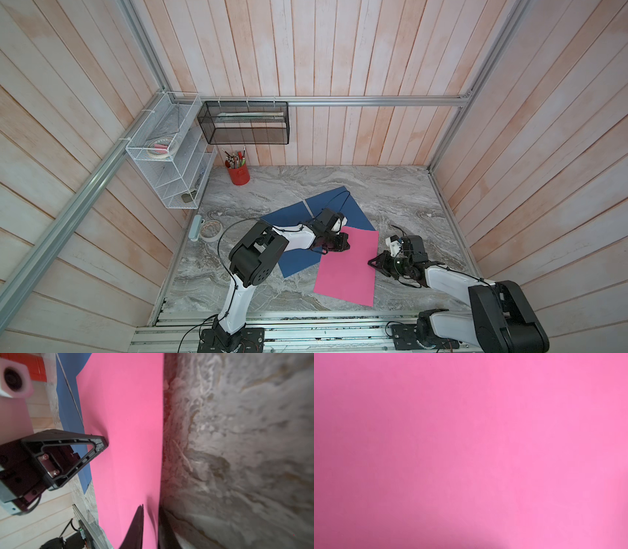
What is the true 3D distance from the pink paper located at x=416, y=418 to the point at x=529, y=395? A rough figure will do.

4 centimetres

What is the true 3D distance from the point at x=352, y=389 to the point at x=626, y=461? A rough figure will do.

14 centimetres

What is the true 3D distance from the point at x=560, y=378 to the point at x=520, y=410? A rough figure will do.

3 centimetres

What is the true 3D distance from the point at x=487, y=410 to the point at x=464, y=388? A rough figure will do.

1 centimetre

